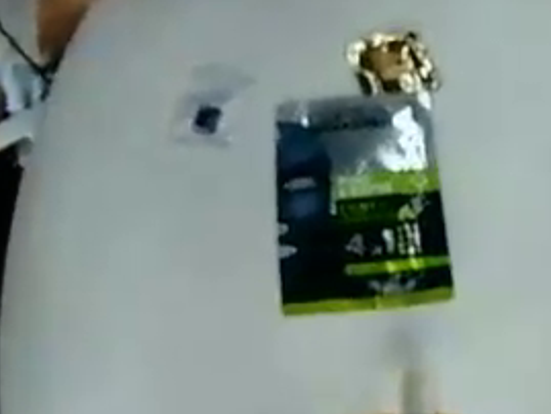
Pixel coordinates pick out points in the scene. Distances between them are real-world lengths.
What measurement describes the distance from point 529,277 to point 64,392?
395 mm

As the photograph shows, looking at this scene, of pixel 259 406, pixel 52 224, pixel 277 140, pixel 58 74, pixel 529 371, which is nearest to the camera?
pixel 529 371

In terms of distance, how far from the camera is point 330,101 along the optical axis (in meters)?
0.33

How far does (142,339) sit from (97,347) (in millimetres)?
49

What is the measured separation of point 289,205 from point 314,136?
0.06 metres

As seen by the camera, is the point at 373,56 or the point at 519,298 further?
the point at 373,56

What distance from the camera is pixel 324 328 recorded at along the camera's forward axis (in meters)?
0.28

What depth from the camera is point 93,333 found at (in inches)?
13.02

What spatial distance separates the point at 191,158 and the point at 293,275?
12.9cm

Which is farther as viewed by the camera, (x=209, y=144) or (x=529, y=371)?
(x=209, y=144)

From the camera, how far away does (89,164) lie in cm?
37.7

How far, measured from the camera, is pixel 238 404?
284 mm

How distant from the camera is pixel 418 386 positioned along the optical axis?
25.6 centimetres

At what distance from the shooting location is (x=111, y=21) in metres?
0.43

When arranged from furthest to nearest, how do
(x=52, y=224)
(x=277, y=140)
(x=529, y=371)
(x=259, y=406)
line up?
(x=52, y=224)
(x=277, y=140)
(x=259, y=406)
(x=529, y=371)

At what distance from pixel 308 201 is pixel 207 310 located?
0.11 meters

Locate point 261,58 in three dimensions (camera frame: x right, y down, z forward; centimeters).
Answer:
(-1.8, -12.7, 35.8)

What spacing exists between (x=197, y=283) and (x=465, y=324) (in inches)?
7.68

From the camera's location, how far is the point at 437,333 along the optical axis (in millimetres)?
262

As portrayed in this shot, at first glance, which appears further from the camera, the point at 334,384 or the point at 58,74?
the point at 58,74

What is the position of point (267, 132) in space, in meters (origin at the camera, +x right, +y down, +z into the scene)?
(-0.008, -0.058, 0.335)

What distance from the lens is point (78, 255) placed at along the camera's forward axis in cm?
35.4

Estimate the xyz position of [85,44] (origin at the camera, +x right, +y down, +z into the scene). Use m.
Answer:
(-0.230, -0.180, 0.433)
